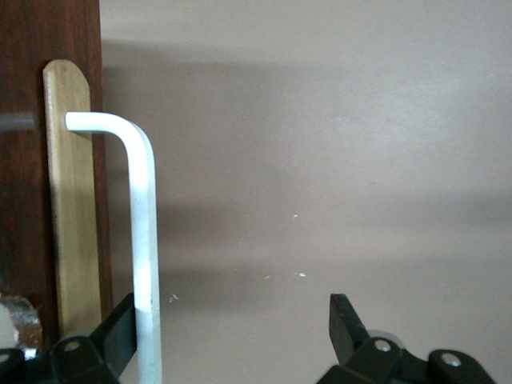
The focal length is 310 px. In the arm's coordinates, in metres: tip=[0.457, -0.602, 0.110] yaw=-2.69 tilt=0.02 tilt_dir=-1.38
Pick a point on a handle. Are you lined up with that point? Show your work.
Handle: pixel (78, 122)
Spot straight below the gripper: (246, 254)
Error right in the image ≈ -0.065 m
Error up in the image ≈ 0.096 m
Image right, in the arm's axes = (cos(yaw), sin(yaw)) = (cos(-2.69), sin(-2.69)) = (-0.900, -0.436)
Image up, in the arm's axes = (-sin(yaw), cos(yaw)) = (0.436, -0.900)
Move = error right × image right + error up × image up = -0.065 × (-0.900, -0.436) + 0.096 × (0.436, -0.900) = (0.100, -0.058) m
New position = tip + move = (0.457, -0.602) + (0.100, -0.058) = (0.557, -0.660) m
Length of the move = √(0.100² + (-0.058)²) = 0.116 m
Lined up (within 0.02 m)? 0.116 ≥ 0.02, so no
